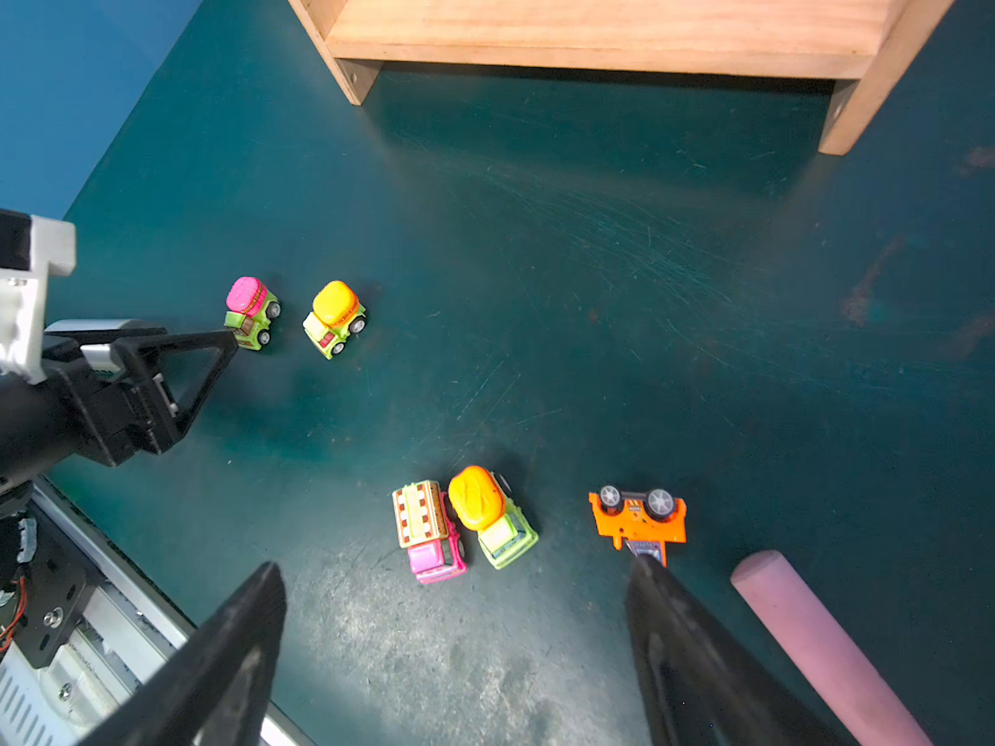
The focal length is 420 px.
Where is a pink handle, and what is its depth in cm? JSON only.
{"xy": [819, 645], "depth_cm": 17.3}
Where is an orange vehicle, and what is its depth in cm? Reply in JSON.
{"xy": [638, 515], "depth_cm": 20.6}
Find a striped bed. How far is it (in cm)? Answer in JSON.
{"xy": [428, 529], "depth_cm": 23.0}
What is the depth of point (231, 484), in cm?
32.3
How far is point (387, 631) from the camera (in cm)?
25.1
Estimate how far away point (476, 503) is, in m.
0.22
